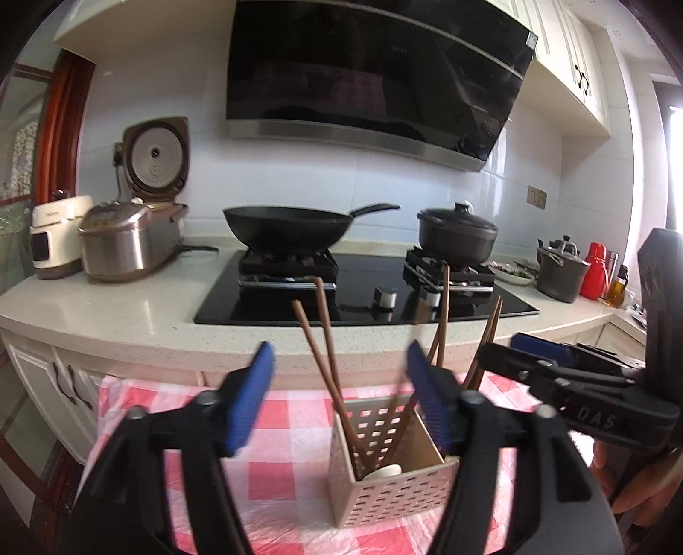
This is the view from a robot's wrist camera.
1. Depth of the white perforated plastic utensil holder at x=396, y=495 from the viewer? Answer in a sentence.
The estimated depth of the white perforated plastic utensil holder at x=396, y=495 from the camera is 16.1 cm.
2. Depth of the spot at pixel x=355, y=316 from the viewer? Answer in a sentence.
The estimated depth of the spot at pixel x=355, y=316 from the camera is 47.5 cm.
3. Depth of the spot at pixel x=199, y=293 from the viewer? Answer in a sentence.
The estimated depth of the spot at pixel x=199, y=293 from the camera is 49.6 cm.
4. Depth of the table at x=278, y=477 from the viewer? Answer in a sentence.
The estimated depth of the table at x=278, y=477 from the camera is 25.0 cm.
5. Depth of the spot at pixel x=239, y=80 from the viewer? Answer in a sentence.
The estimated depth of the spot at pixel x=239, y=80 from the camera is 52.8 cm.
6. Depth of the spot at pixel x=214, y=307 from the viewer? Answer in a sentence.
The estimated depth of the spot at pixel x=214, y=307 from the camera is 43.5 cm.
